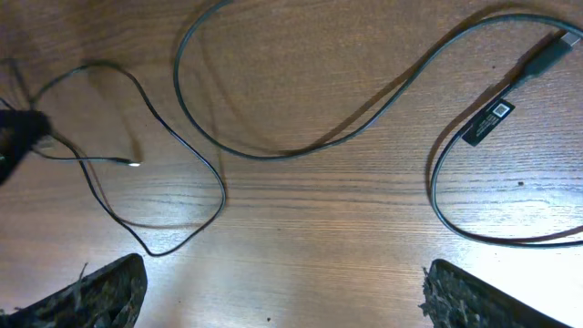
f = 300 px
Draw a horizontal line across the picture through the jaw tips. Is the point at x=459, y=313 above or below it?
Below

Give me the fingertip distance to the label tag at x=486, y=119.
Around 19.3 cm

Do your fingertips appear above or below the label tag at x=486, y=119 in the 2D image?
Below

